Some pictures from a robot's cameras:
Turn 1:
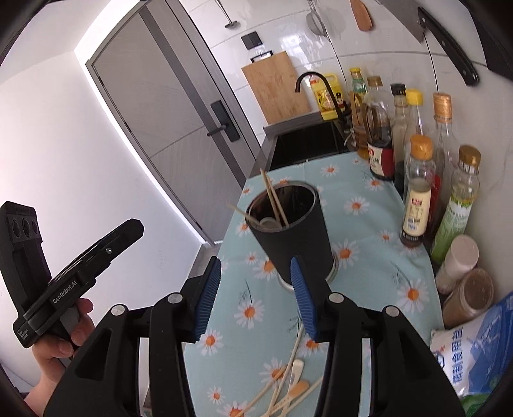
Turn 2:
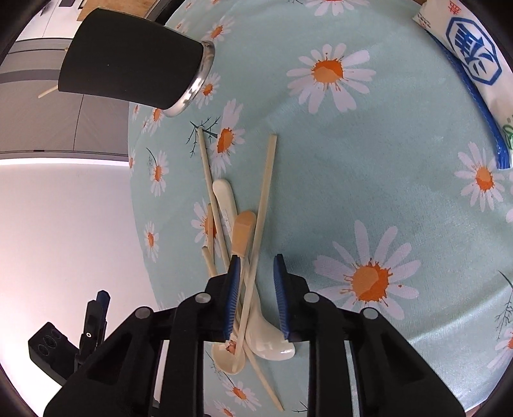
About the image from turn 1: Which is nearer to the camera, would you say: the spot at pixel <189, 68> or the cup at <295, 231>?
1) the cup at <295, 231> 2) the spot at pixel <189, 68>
1)

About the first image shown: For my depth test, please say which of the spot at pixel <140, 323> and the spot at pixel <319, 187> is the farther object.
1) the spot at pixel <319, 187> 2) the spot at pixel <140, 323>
1)

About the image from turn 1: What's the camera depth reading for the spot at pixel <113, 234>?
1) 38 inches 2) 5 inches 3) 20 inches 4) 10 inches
2)

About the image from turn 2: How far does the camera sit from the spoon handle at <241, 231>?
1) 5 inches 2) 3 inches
1)

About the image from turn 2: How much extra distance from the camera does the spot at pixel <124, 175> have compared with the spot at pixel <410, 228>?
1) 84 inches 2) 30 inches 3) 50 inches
3)

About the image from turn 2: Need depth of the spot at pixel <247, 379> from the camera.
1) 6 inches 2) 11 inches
1)

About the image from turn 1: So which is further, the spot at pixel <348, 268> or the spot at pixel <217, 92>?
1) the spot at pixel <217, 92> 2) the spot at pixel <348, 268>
1)

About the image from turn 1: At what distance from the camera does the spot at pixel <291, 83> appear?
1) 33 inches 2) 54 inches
1)

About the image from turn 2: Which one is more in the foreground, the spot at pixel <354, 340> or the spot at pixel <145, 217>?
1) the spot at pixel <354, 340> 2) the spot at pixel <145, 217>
1)

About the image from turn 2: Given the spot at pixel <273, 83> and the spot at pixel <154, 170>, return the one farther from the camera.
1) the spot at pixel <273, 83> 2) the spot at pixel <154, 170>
2)

